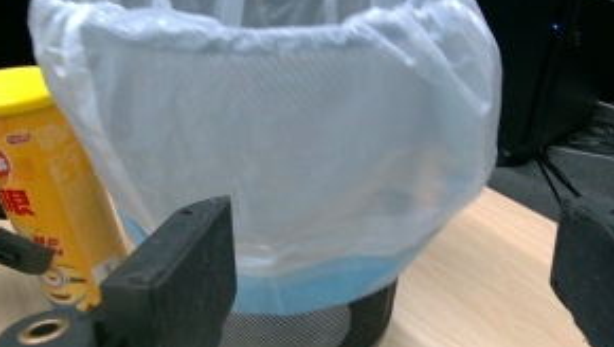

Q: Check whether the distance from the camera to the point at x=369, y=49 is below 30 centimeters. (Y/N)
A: Y
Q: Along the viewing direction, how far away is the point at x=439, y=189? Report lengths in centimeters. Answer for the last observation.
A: ~22.0 centimeters
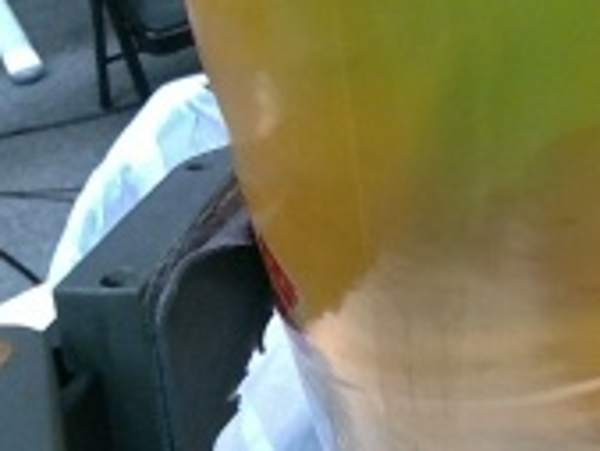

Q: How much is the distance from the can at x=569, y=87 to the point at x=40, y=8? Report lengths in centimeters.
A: ~216.5 centimeters
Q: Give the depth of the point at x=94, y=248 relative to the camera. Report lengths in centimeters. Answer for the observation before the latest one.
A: ~35.5 centimeters
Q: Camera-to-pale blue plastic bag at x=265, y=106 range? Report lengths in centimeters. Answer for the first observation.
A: ~18.9 centimeters
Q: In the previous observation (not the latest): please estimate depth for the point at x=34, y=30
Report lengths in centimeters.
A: ~21.1 centimeters
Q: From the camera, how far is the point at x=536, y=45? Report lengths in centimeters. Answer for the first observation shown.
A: ~153.6 centimeters
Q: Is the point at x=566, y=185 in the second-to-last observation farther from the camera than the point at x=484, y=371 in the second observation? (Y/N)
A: Y
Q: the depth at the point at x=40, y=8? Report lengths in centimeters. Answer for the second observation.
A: ~204.2 centimeters
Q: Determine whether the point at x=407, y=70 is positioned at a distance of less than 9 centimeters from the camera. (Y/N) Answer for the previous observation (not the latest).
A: N
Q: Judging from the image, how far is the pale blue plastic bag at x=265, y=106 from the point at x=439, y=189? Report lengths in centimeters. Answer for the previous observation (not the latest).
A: ~9.3 centimeters
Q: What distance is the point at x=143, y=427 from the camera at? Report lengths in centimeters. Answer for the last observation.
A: ~7.7 centimeters
